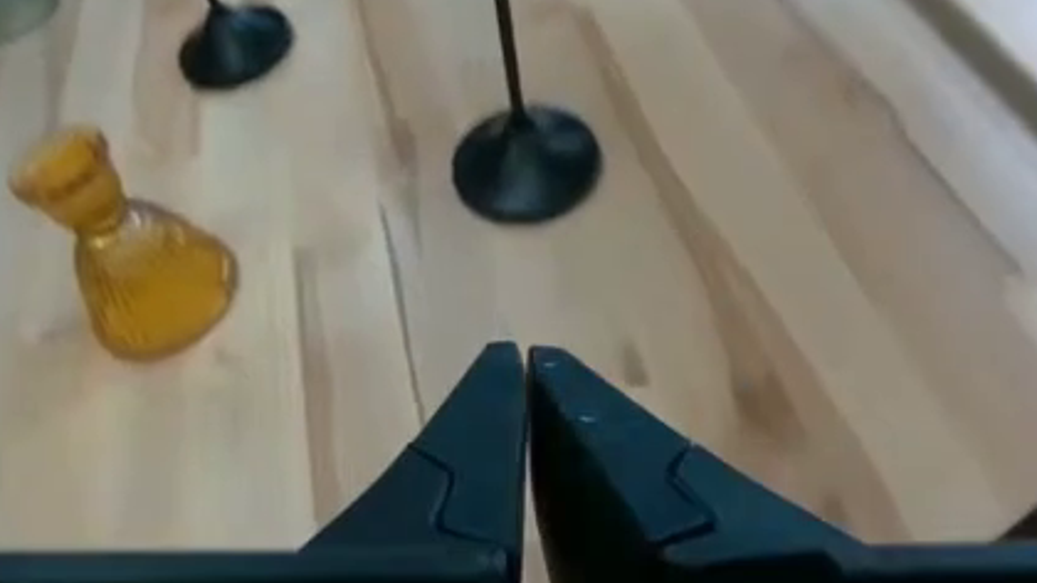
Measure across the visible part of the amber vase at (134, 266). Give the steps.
Physical size: about 10.0 cm
Edges: (24, 156), (202, 334)
Size in the image = sqrt((202 - 24)^2 + (334 - 156)^2) = 252 px
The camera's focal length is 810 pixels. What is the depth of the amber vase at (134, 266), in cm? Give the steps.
Distance = focal length * physical size / size in the image = 810 * 10.0 / 252 = 32.1 cm
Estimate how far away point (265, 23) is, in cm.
45.9
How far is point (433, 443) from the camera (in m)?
0.077
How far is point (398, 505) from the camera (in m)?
0.065
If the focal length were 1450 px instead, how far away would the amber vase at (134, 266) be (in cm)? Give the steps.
Distance = focal length * physical size / size in the image = 1450 * 10.0 / 252 = 57.5 cm
